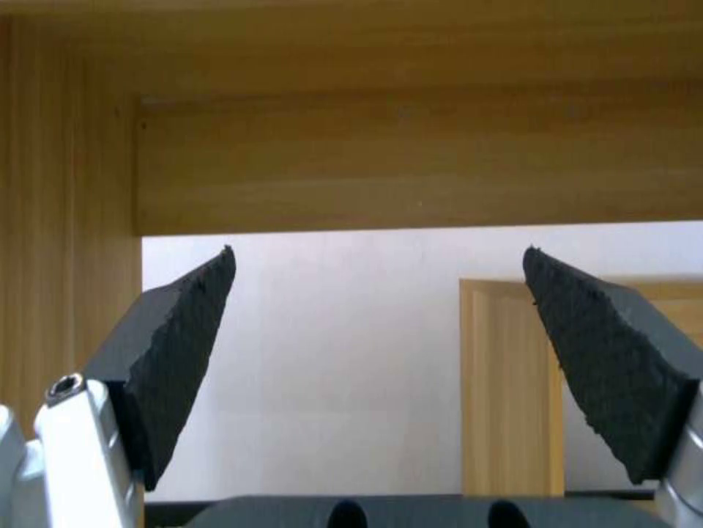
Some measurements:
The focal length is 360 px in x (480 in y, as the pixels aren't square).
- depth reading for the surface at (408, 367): 0.959 metres
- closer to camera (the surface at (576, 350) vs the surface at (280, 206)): the surface at (576, 350)
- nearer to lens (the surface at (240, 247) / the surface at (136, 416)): the surface at (136, 416)
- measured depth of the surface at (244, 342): 0.970 metres
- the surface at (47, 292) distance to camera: 0.474 metres
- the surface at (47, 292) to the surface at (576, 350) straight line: 0.603 metres
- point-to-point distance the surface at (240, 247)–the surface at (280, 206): 0.368 metres
